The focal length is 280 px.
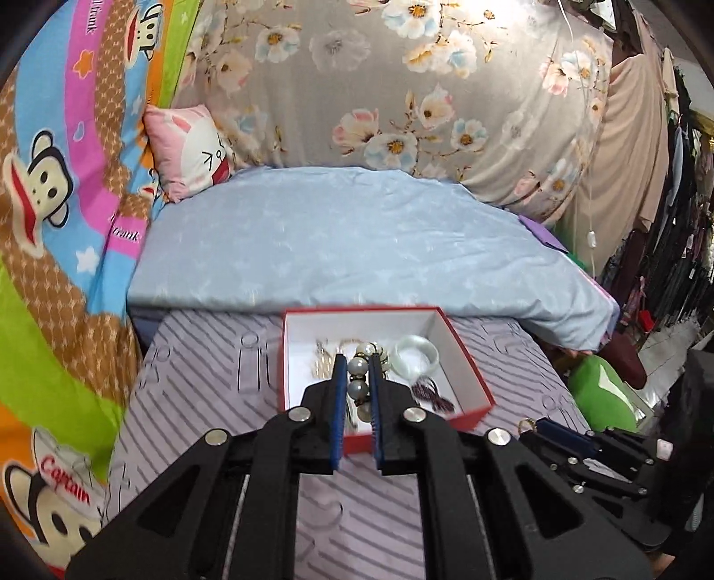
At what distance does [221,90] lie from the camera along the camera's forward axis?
30.06 inches

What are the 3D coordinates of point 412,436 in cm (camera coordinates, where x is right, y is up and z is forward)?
(1.7, -4.4, 7.3)

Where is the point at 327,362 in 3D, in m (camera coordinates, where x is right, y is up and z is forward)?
(-0.038, -0.094, 0.348)

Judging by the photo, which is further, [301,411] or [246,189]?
[246,189]

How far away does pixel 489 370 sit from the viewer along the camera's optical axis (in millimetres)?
385

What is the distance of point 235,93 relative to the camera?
0.78 m

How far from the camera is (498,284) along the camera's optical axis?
55.4cm

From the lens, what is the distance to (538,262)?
0.72 m

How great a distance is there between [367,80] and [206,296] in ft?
3.08

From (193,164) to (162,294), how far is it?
570 millimetres

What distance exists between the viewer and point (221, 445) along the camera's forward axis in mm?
62

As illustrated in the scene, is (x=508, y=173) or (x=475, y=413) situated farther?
(x=508, y=173)

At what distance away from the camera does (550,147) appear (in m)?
0.87

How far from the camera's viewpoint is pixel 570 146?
0.80 meters

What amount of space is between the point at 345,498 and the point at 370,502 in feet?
0.09

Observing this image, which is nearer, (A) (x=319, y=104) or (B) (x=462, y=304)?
(B) (x=462, y=304)

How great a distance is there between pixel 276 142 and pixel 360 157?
1.172ft

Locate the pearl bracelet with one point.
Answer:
(357, 367)
